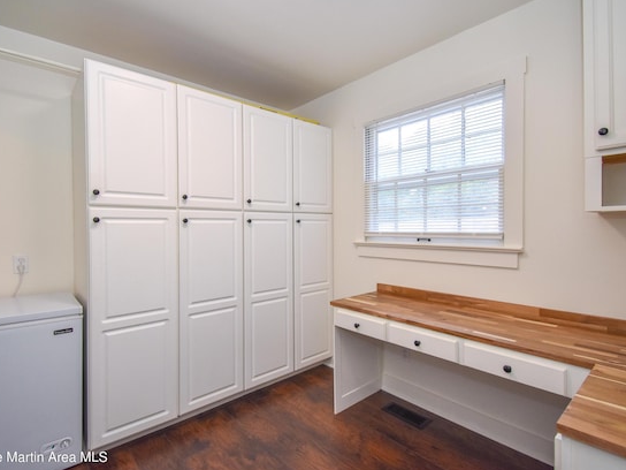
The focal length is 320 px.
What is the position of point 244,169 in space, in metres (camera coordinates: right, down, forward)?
(-0.51, -0.48, 2.33)

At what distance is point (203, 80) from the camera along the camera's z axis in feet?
8.66

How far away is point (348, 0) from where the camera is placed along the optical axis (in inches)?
69.7

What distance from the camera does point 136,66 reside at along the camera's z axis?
239 centimetres

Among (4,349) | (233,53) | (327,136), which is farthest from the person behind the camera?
(327,136)

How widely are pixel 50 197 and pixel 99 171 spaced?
2.14 ft

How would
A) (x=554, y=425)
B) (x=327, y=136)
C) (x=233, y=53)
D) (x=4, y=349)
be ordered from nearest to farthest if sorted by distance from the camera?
(x=4, y=349) → (x=554, y=425) → (x=233, y=53) → (x=327, y=136)

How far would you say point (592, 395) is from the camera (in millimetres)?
1067

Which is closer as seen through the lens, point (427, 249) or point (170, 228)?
point (170, 228)

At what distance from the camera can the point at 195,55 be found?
7.40 feet

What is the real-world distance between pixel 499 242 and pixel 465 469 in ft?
4.19

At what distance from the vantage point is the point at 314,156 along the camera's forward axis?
2803 mm

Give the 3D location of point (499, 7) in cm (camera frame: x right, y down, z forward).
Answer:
(107, -131, 189)

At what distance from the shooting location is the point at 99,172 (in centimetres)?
170

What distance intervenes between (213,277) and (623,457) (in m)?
2.01

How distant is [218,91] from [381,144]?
5.09 feet

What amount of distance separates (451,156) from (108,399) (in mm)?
2591

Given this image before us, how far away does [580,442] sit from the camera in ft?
3.02

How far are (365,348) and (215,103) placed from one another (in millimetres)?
2108

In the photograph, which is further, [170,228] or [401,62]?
[401,62]

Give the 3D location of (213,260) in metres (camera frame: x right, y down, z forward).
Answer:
(-0.70, 0.18, 2.19)

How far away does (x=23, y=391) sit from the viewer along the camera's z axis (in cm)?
154
